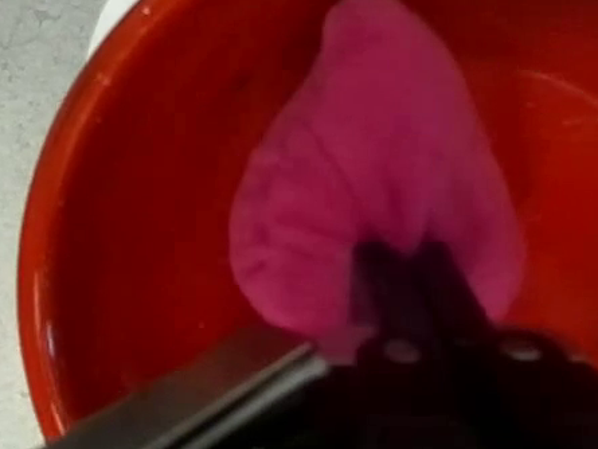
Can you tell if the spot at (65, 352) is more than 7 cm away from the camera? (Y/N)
Y

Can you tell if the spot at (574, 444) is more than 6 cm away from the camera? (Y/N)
Y

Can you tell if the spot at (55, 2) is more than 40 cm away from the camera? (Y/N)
Y

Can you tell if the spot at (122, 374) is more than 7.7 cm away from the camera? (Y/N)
Y

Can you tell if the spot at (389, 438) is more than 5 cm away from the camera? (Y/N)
Y

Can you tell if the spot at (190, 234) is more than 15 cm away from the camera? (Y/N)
Y

